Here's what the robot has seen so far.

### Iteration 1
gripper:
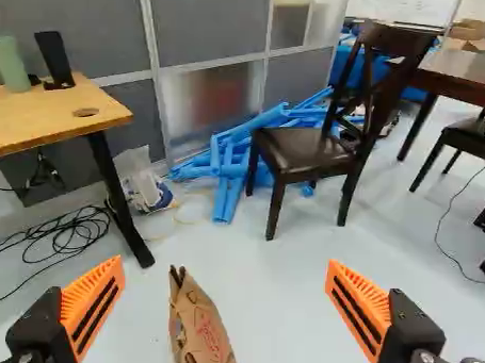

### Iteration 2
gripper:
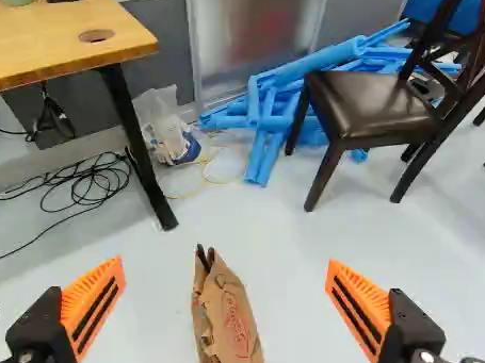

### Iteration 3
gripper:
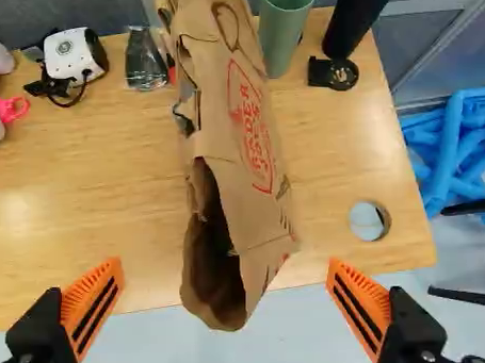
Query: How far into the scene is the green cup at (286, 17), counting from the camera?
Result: It's roughly 1.4 feet from the lens.
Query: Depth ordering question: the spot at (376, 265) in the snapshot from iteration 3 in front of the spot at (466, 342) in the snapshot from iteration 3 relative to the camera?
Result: Yes
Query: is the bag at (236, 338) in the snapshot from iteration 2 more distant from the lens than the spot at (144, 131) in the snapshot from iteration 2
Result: No
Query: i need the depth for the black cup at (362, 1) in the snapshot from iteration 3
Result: 1.5 feet from the camera.
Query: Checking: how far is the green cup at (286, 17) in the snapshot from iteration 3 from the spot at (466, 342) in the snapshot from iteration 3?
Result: Around 4.8 feet, point to point.
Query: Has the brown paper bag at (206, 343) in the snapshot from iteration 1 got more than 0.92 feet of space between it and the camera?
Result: Yes
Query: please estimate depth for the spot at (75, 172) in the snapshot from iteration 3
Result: Around 1.7 feet.
